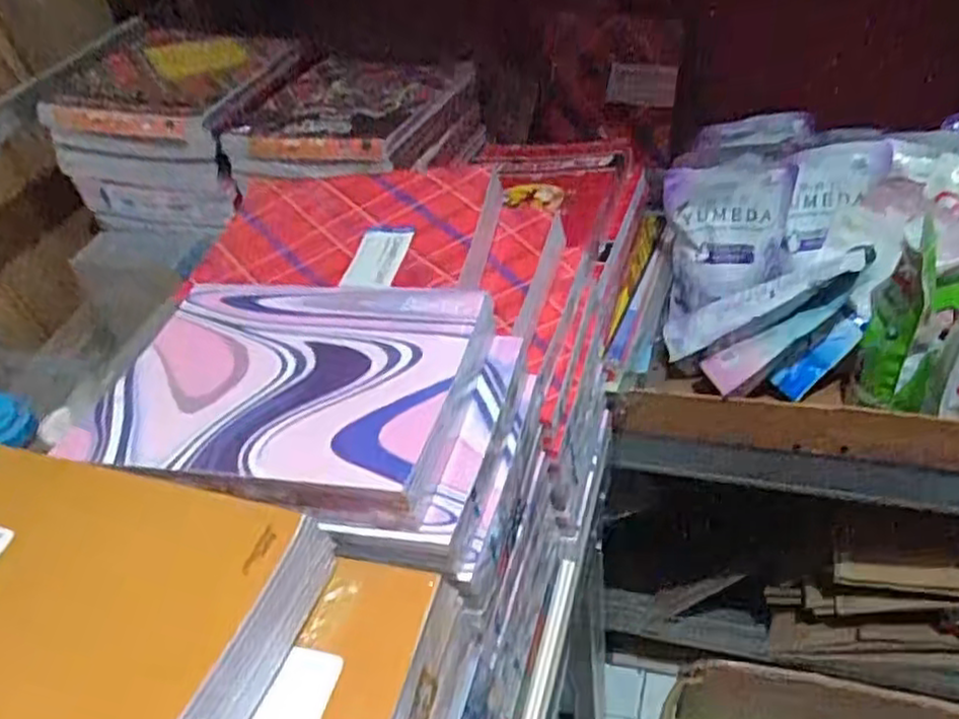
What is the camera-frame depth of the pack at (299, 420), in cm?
43.2
